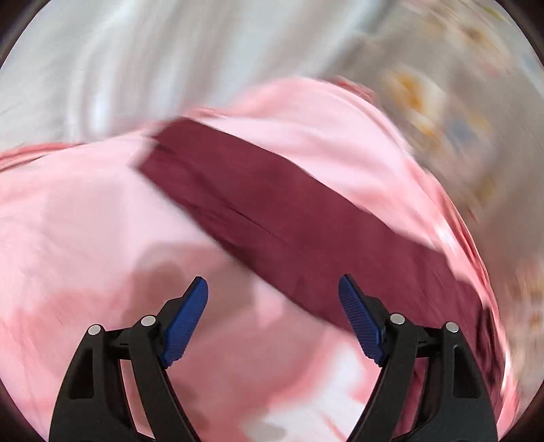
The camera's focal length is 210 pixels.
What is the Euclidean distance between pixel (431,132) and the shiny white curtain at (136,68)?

546 mm.

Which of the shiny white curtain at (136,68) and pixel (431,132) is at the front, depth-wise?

The shiny white curtain at (136,68).

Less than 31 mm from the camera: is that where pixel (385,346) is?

No.

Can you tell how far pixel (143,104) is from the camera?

207 mm.

